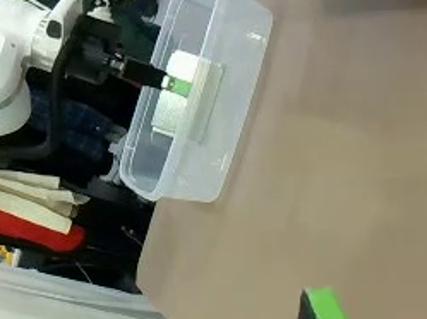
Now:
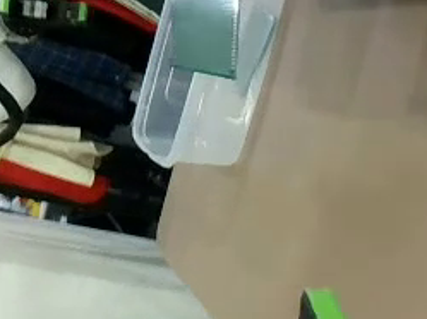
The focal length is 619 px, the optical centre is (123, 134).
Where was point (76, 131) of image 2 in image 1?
[55, 180]
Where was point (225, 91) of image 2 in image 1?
[208, 131]
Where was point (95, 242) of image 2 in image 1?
[67, 291]
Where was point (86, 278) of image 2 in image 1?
out of view
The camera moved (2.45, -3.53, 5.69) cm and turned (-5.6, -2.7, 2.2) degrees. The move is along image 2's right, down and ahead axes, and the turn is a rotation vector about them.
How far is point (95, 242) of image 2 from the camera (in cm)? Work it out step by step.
Same point in image 1: (67, 291)
Lens distortion: too large to triangulate
Estimated depth ≈ 228.8 cm
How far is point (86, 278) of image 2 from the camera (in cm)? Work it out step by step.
Same point in image 1: out of view, so can't triangulate
Estimated depth ≈ 195.2 cm
